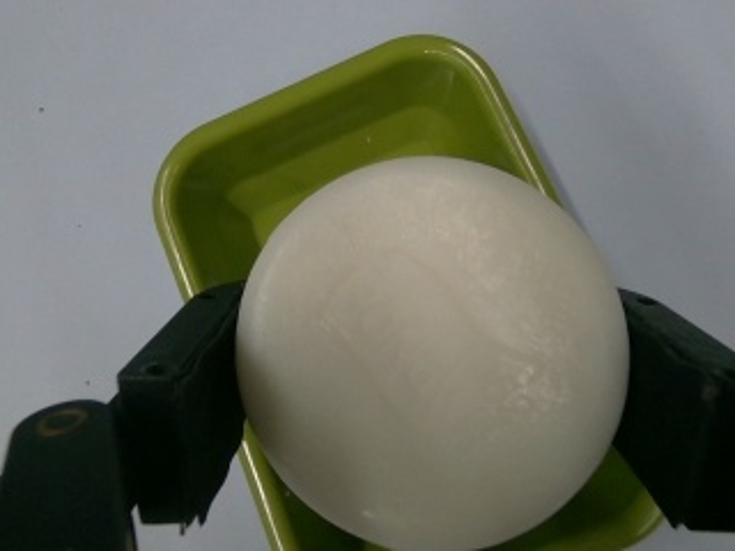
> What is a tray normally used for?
A tray is normally used for holding or carrying things.
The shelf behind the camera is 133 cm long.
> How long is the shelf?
The shelf is 133 cm long.
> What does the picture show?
A smooth, round, off-white object is held between two dark gripper fingers above a green tray.
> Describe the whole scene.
A green rectangular tray with rounded corners sits at an angle on a pale, plain surface. Two dark gripper fingers hold a smooth, round, whitish object over it, hiding much of the tray.
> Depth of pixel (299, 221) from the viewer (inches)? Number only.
3.1
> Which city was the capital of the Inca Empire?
Cusco
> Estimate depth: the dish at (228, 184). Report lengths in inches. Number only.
5.4
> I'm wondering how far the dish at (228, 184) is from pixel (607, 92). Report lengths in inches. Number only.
4.6
